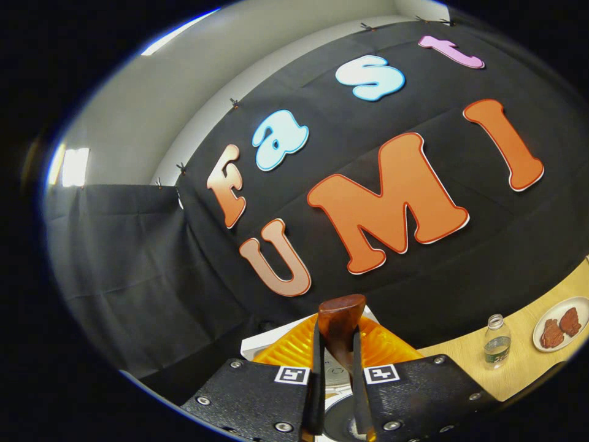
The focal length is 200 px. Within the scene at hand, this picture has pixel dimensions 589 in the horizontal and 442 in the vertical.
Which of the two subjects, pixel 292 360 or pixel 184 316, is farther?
pixel 184 316

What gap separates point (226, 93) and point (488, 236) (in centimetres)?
136.0

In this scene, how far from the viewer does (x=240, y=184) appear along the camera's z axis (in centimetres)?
76.9

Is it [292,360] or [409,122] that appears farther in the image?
[409,122]

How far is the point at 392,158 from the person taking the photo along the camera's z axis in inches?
17.16

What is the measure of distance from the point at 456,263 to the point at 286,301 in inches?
25.10

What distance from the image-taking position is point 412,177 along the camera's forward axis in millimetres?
414

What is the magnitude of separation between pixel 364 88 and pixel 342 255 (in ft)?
1.954

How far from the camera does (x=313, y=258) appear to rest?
2.014 ft

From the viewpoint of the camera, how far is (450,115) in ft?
1.061

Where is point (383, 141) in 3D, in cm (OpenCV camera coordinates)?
(22.5, -24.4, 44.6)

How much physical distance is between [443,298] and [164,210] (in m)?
1.329

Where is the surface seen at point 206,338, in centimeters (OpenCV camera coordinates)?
(-39.9, 53.6, 62.1)

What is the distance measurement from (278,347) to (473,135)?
0.605 m

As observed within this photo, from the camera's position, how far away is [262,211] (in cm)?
70.9

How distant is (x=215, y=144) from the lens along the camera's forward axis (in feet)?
2.835

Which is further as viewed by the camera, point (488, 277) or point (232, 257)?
point (232, 257)

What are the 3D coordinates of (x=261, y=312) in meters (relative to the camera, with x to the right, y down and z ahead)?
(-0.177, 0.490, 0.850)

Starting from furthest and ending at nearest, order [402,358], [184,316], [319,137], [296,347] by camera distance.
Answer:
[184,316] → [319,137] → [296,347] → [402,358]

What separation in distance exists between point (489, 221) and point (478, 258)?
117 millimetres

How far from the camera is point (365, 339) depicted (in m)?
0.085

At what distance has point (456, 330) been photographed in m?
0.367

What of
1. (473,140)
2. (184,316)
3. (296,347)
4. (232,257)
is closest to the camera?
(296,347)
